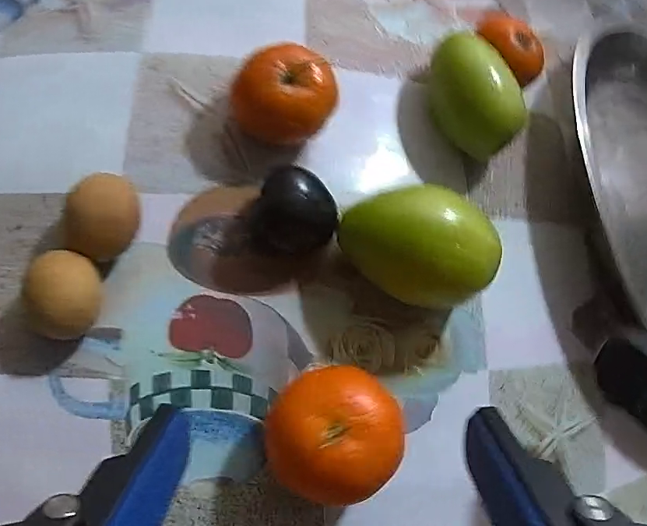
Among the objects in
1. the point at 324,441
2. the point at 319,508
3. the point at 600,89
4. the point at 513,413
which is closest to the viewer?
the point at 324,441

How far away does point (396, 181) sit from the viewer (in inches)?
7.03

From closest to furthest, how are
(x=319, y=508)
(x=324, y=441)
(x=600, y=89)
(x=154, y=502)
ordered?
(x=154, y=502)
(x=324, y=441)
(x=319, y=508)
(x=600, y=89)

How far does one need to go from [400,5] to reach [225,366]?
0.595ft

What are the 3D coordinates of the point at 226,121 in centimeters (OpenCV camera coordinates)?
(-3.5, -5.1, 16.6)

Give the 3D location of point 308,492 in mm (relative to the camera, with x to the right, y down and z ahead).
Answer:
(-4, 61, 117)

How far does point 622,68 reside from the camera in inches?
9.25

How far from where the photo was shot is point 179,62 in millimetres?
167

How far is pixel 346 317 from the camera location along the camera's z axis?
0.524 feet

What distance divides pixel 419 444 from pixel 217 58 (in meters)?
0.161

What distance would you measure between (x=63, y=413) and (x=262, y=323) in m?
0.070

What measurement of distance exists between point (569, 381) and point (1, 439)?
0.699 feet

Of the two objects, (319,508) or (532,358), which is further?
(532,358)

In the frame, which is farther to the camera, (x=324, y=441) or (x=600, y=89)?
(x=600, y=89)

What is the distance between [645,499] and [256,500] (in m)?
0.189

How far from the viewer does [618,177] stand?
22.0cm

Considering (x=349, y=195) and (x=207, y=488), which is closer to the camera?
(x=207, y=488)

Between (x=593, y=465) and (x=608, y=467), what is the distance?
0.036 ft

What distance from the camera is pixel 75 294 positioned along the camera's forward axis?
119 millimetres

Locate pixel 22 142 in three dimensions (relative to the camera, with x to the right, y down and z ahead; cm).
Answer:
(-10.7, -4.4, 14.3)

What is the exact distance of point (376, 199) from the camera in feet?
0.478

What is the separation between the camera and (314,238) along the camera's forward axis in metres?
0.147

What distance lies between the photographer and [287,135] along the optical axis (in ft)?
0.501
